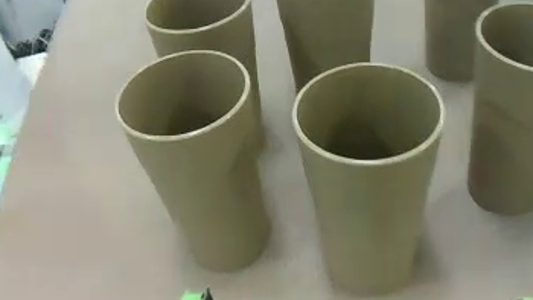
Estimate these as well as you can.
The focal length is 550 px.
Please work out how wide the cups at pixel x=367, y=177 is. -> About 71 mm across.
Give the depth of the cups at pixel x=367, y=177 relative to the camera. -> Somewhere near 285 mm.
